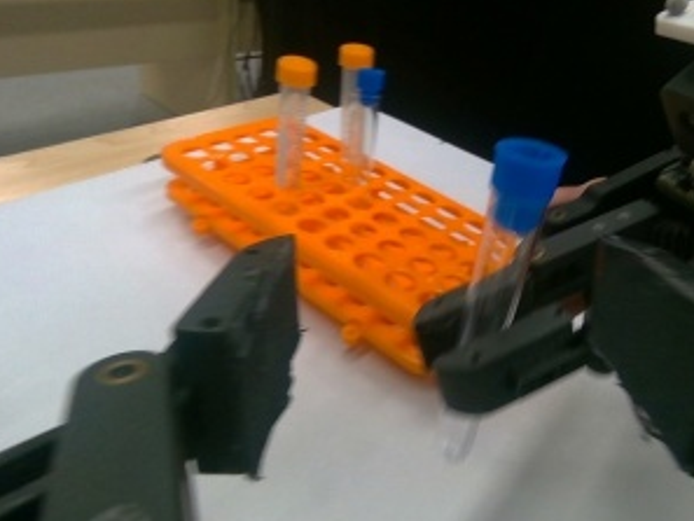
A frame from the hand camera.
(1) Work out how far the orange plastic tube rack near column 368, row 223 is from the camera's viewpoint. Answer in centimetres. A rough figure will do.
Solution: In this image, the depth of the orange plastic tube rack near column 368, row 223 is roughly 32 cm.
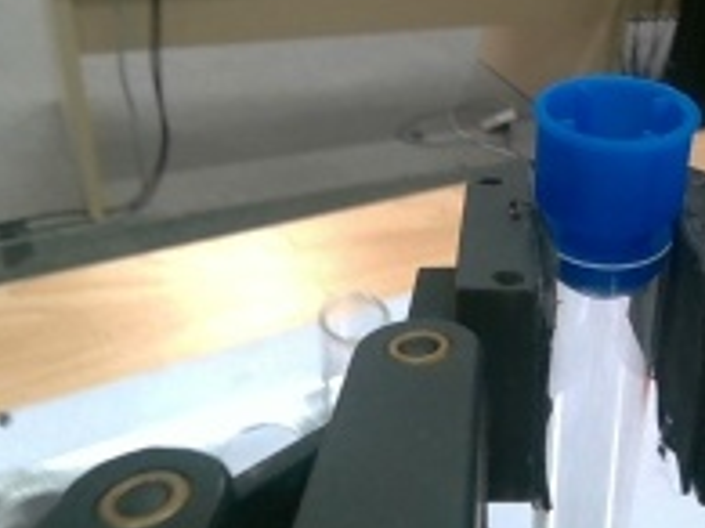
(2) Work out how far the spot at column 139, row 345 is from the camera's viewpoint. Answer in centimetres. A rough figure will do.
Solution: In this image, the depth of the spot at column 139, row 345 is roughly 36 cm.
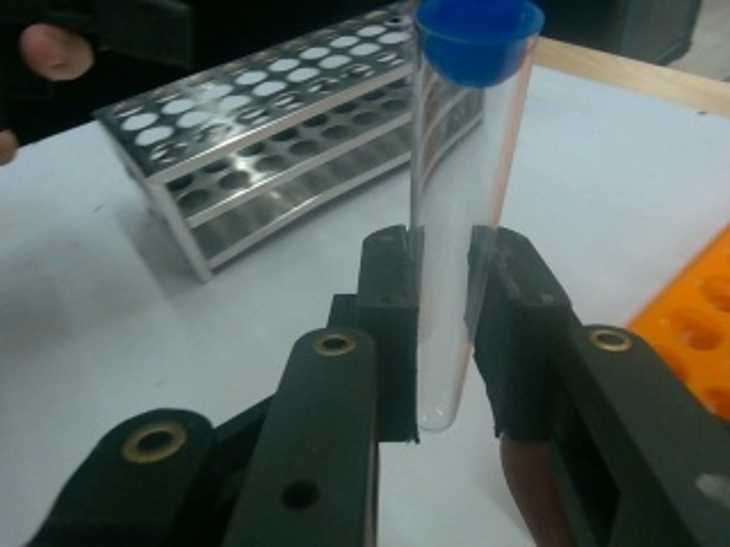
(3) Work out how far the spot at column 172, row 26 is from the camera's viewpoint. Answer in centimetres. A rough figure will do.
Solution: In this image, the depth of the spot at column 172, row 26 is roughly 21 cm.
